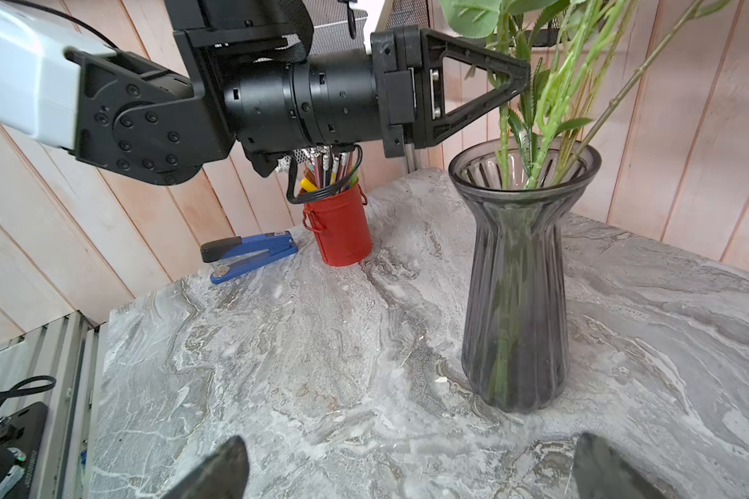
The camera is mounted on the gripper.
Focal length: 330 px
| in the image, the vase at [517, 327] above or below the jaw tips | Above |
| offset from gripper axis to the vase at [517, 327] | Right 3 inches and down 3 inches |
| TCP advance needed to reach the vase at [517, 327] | 6 inches |
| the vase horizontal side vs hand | Right |
